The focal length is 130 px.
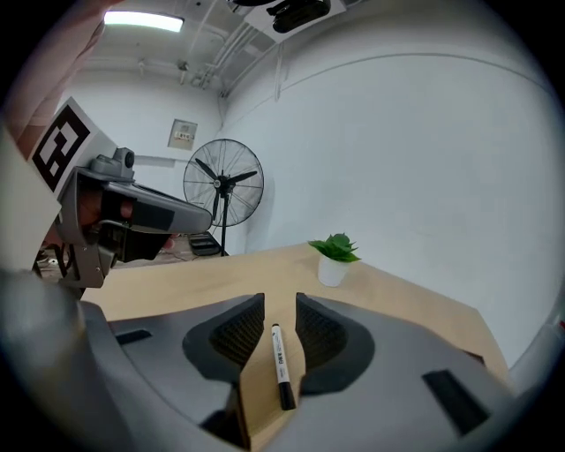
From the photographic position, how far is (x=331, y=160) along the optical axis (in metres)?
0.704

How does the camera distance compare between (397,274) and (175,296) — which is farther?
(397,274)

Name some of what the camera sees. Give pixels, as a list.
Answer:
- pen (280, 363)

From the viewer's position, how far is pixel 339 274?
350 millimetres

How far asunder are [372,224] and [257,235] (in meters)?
0.937

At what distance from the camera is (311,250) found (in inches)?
26.51

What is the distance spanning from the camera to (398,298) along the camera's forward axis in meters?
0.327

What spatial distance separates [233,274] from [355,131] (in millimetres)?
890

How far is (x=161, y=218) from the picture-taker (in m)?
0.079

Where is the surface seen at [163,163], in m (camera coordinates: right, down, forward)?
(-1.987, -1.053, 1.668)

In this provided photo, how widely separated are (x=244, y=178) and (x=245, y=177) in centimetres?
1.1

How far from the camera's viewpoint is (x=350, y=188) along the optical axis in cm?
63.9

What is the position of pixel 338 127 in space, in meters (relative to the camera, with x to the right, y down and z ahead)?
(0.335, -0.590, 0.652)

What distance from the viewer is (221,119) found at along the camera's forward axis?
1.991 m

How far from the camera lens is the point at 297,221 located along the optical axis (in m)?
0.898

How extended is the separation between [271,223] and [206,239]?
5.360 ft

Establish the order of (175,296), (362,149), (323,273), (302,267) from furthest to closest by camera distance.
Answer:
(362,149)
(302,267)
(323,273)
(175,296)

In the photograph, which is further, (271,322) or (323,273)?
(323,273)
